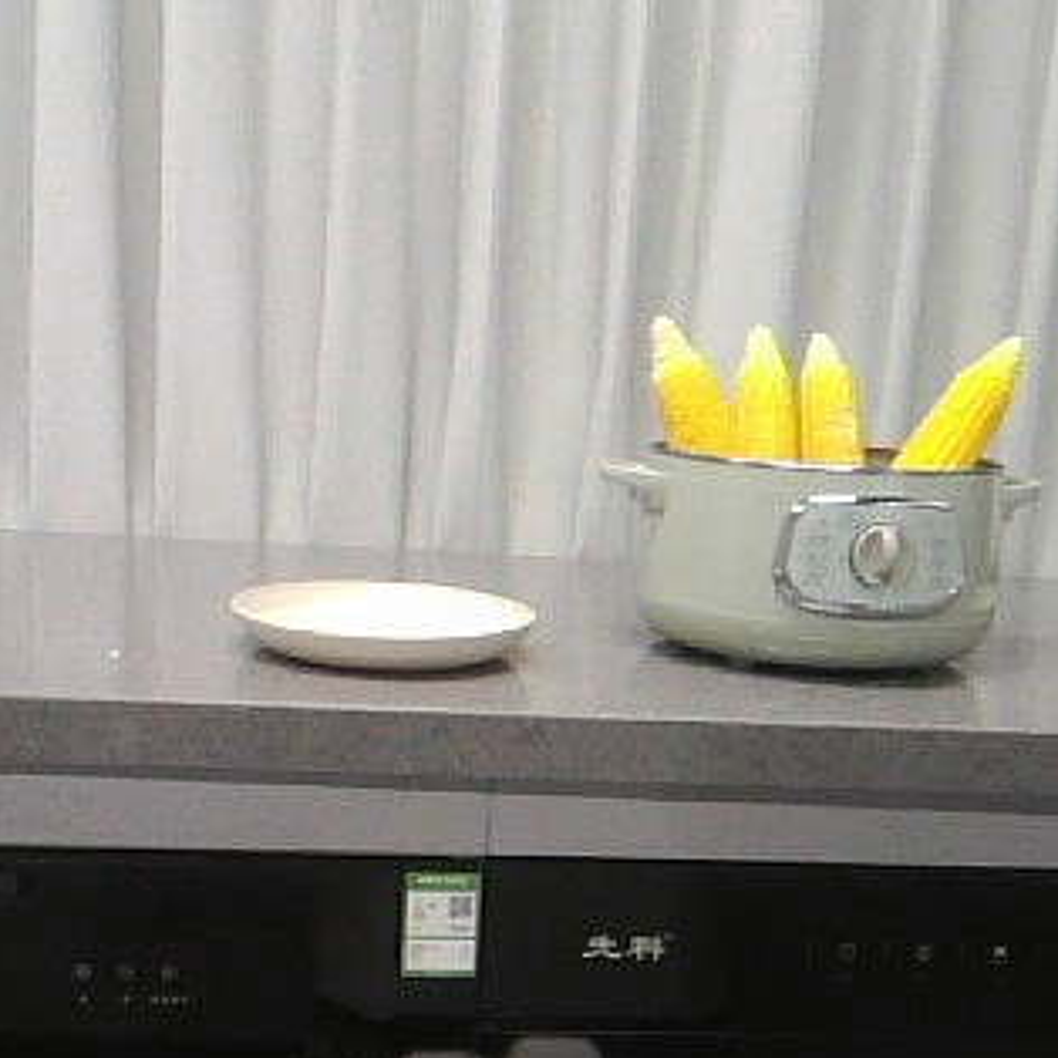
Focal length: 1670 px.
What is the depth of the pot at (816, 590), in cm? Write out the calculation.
Physical size ≈ 12.2 cm
Edge pixels: (814, 664), (820, 465)
Size in the image = √((820 - 814)² + (664 - 465)²) = 199 px
Depth = focal length × physical size / size in the image = 1670 × 12.2 / 199 = 102.4 cm
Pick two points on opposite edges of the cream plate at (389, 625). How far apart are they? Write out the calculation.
Physical size ≈ 18.7 cm
Edge pixels: (247, 625), (530, 625)
Size in the image = 530 - 247 = 283 px
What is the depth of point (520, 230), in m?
1.472
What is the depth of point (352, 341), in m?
1.480
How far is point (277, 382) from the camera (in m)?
1.508
